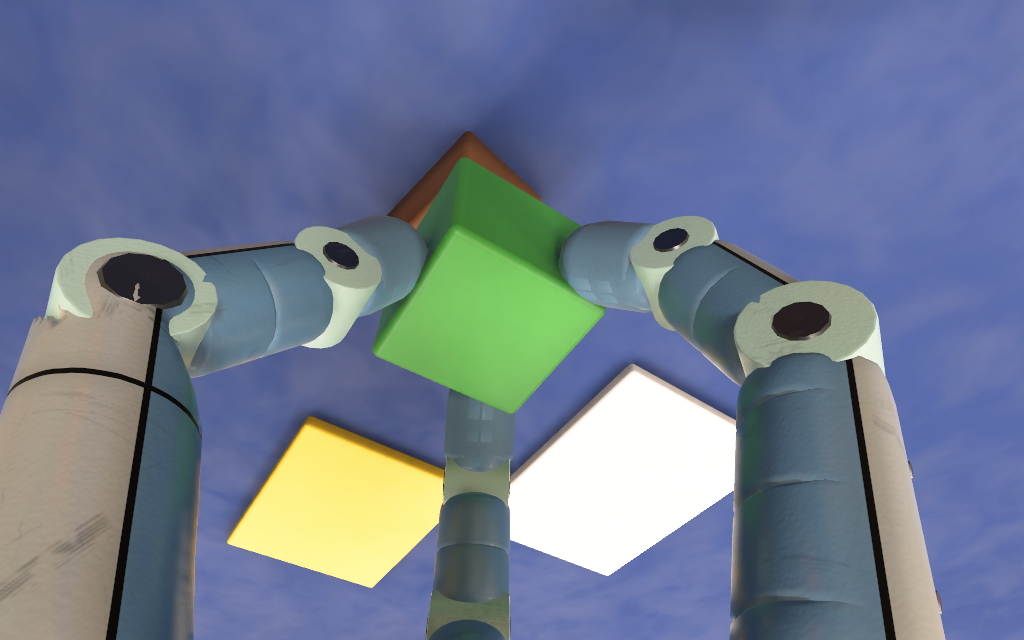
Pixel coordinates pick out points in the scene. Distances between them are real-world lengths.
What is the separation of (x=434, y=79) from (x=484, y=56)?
19mm

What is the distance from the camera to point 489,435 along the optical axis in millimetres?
142

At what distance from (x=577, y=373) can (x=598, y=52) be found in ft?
0.480

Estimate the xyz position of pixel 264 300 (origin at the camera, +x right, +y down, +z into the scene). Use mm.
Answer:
(-37, -3, 84)

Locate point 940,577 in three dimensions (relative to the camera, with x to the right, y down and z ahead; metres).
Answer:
(0.302, 0.181, 0.400)

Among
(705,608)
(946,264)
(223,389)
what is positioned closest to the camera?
(946,264)

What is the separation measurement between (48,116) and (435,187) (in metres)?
0.144

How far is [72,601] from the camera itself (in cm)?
4.6

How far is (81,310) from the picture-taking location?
0.212ft

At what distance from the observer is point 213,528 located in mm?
356

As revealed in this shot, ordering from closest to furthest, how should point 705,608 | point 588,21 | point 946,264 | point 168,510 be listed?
point 168,510 < point 588,21 < point 946,264 < point 705,608

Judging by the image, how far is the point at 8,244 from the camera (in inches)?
9.19

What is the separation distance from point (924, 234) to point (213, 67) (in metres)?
0.280

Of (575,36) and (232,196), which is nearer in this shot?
(575,36)

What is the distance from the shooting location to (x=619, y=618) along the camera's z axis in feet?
1.416

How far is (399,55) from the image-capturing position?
19.2 centimetres

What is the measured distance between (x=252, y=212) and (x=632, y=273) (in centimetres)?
17.5

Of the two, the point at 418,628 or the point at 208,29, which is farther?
the point at 418,628

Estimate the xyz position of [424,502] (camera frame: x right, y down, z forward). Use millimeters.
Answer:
(-51, 106, 328)

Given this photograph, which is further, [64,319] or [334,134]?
[334,134]

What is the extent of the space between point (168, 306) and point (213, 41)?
159 mm

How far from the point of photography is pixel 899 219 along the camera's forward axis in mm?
230

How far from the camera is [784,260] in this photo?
24.2 cm
